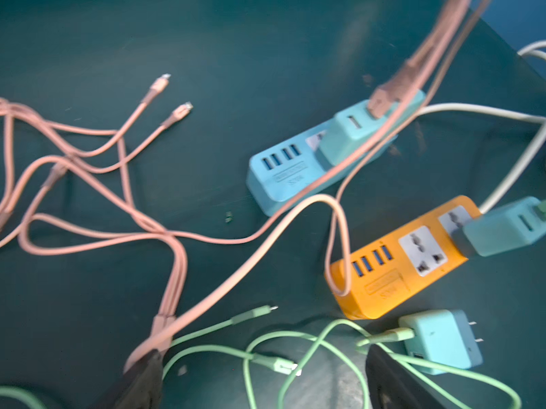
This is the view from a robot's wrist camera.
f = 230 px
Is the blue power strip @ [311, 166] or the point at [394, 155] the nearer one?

The blue power strip @ [311, 166].

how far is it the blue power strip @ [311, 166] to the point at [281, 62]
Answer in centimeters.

16.4 centimeters.

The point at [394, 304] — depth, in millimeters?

175 millimeters.

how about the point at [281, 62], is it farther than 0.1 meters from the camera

Yes.

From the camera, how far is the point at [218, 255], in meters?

0.195 meters.

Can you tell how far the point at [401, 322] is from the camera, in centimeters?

19.7 centimeters.

